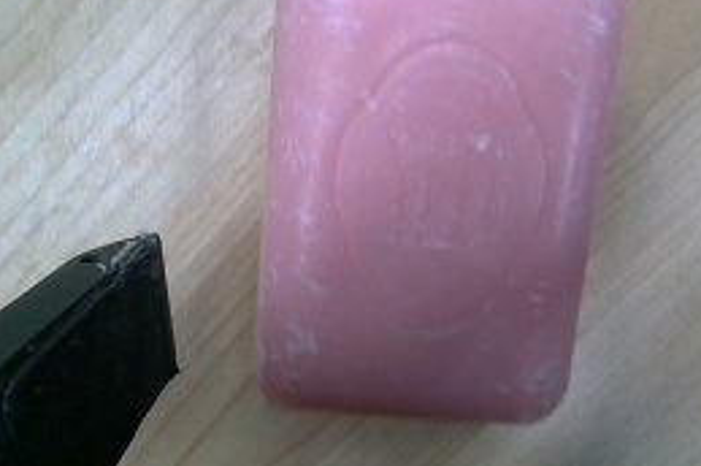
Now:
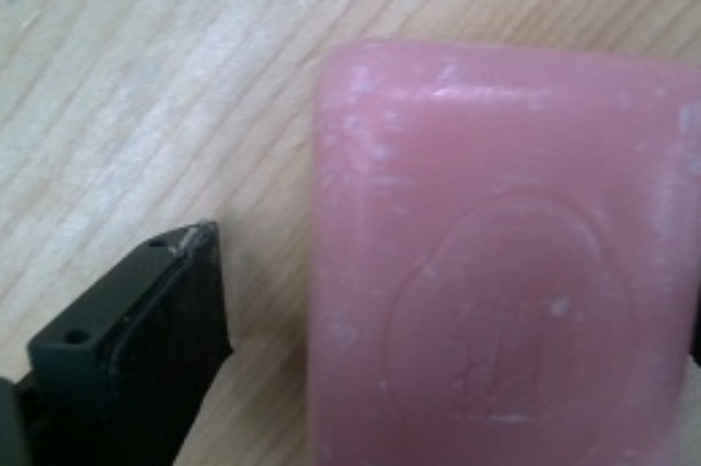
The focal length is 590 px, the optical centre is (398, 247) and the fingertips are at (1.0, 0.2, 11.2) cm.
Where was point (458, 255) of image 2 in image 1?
[397, 91]
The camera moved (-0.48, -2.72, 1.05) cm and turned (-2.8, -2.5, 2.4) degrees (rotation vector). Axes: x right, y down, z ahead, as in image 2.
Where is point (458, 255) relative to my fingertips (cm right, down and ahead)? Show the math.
In image 1: (397, 91)
Lens distortion: small
Without the rotation = (397, 91) rotated by (2.8, 2.5, -2.4) degrees = (416, 59)
Parallax in y = 59 - 255 = -196 px
Pixels from centre = 59 - 247 = -188 px
Depth = (focal length * move down - pixels from centre * move ahead) / parallax = (590 * (-2.72) - (-188) * 1.05) / (-196) = (-1604.8 - (-197.4)) / (-196) = -1407.4 / (-196) = 7.2 cm
Right of the camera = (x - centre x) * depth / focal length = (458 - 398) * 7.2 / 590 = 0.7 cm
Down from the camera = (y - centre y) * depth / focal length = (255 - 247) * 7.2 / 590 = 0.1 cm
Offset = (right, down, depth) - fingertips = (0.7, 0.1, 7.2) - (1.0, 0.2, 11.2) = (-0.3, -0.1, -4.0) cm
Is that point where the fingertips would close? maybe
